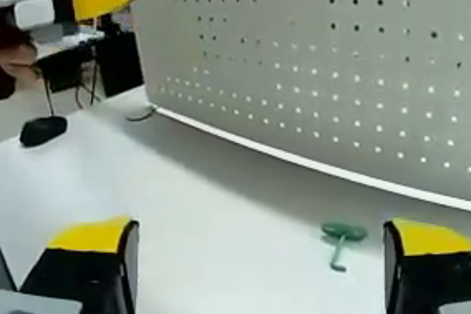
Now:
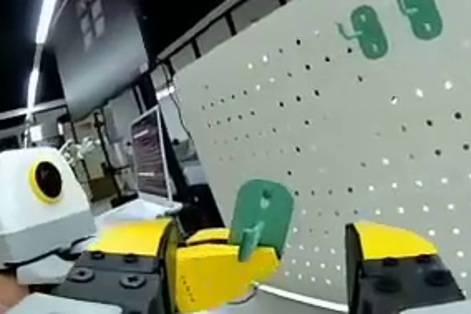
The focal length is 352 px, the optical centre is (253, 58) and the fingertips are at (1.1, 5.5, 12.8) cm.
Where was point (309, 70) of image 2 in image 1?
out of view
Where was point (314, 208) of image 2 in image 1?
[213, 39]
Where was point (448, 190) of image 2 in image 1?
[335, 59]
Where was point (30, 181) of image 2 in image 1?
out of view
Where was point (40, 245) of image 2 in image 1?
out of view
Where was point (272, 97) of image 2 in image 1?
out of view
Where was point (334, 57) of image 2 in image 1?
out of view
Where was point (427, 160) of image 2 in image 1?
[316, 28]
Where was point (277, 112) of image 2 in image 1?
out of view
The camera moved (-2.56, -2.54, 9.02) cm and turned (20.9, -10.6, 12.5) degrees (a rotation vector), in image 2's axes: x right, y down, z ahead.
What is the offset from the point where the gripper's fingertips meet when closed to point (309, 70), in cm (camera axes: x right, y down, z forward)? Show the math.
Same point in image 1: out of view, so can't triangulate
Depth by eye ≈ 33.6 cm
Right of the camera = (x - centre x) · depth / focal length = (309 - 253) · 33.6 / 352 = 5.3 cm
Down from the camera = (y - centre y) · depth / focal length = (70 - 58) · 33.6 / 352 = 1.1 cm
Offset = (right, down, depth) - fingertips = (5.3, 1.1, 33.6) - (1.1, 5.5, 12.8) = (4.2, -4.4, 20.8) cm
Between the fingers? no
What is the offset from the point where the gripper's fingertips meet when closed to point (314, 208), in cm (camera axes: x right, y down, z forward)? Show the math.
Same point in image 1: (213, 39)
Lens distortion: too large to triangulate
Depth by eye ≈ 36.1 cm
Right of the camera ≈ 6.7 cm
Down from the camera ≈ 16.6 cm
Offset = (right, down, depth) - fingertips = (6.7, 16.6, 36.1) - (1.1, 5.5, 12.8) = (5.6, 11.1, 23.3) cm
Between the fingers? no
